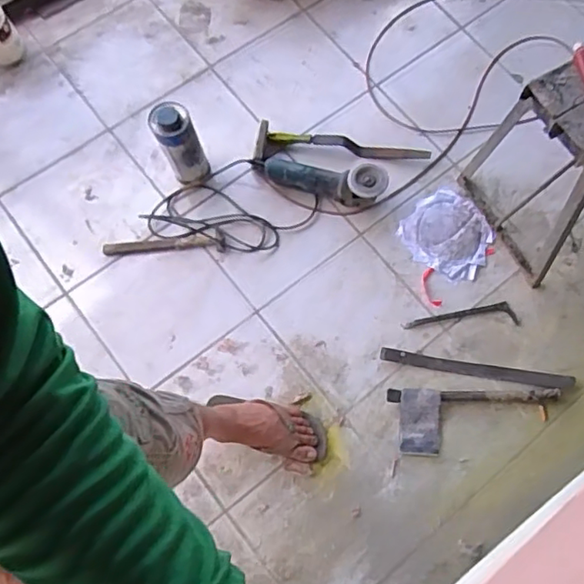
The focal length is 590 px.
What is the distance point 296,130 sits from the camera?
158.6 centimetres

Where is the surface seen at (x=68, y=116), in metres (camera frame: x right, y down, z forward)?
(-0.596, -0.473, 1.724)

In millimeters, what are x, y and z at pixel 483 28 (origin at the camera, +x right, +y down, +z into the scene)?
(548, -751, 1655)

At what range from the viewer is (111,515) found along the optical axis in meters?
0.316

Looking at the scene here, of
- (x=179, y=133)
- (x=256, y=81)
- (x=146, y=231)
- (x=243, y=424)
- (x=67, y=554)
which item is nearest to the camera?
(x=67, y=554)

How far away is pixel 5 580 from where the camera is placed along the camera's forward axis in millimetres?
1176

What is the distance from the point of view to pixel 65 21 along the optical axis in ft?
5.879

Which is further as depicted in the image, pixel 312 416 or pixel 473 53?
pixel 473 53

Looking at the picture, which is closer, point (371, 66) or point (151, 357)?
point (151, 357)

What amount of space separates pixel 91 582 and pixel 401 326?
43.38 inches

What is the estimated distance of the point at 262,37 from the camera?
169.6 centimetres

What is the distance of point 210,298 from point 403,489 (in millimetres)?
619

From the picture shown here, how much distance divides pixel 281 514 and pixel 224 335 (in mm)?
415

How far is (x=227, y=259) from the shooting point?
4.767ft

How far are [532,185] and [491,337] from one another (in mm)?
425

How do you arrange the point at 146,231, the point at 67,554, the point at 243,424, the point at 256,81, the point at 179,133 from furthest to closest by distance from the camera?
the point at 256,81 > the point at 146,231 > the point at 179,133 > the point at 243,424 > the point at 67,554

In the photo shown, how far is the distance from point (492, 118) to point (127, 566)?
58.39 inches

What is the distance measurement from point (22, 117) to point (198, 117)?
20.28 inches

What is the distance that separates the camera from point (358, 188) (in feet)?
4.495

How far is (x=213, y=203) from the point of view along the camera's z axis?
5.027 feet

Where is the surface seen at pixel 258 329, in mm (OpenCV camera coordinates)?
(-71, 88, 1375)

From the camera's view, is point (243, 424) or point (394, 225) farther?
point (394, 225)

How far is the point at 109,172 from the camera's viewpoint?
1.587 metres
